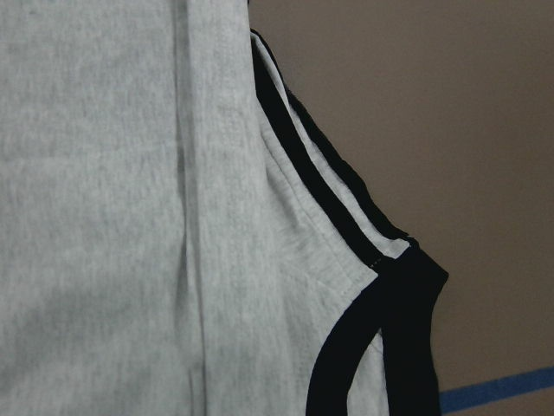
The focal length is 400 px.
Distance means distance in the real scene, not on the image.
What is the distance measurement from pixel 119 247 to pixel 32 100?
8.2cm

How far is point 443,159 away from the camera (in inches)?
9.87

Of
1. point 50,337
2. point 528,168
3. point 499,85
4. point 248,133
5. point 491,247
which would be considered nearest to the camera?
point 50,337

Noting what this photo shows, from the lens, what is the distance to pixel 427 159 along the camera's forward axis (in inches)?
9.69

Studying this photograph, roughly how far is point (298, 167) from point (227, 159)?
0.043 m

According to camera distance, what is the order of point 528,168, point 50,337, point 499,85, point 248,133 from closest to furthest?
point 50,337
point 248,133
point 528,168
point 499,85

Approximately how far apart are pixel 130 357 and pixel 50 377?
0.029 meters

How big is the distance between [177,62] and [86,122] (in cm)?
5.6

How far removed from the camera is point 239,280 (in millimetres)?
175

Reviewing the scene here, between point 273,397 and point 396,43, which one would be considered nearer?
point 273,397

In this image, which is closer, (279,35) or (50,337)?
(50,337)

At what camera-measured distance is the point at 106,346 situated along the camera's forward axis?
0.160 metres

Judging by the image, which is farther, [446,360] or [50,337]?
[446,360]

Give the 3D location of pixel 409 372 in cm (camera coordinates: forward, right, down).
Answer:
(19.2, 6.3, 7.9)

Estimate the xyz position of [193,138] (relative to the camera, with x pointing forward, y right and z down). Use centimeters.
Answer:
(19.4, -4.1, -3.3)

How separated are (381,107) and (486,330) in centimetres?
14.1

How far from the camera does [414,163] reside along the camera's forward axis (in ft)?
0.795

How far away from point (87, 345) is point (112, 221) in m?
0.052

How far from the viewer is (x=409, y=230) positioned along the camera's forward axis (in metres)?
0.225

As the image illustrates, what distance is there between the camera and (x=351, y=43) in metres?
0.262

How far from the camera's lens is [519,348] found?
0.217 metres

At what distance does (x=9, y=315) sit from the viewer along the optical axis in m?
0.151

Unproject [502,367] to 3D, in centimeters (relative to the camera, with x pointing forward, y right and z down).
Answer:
(21.0, 11.8, 8.5)
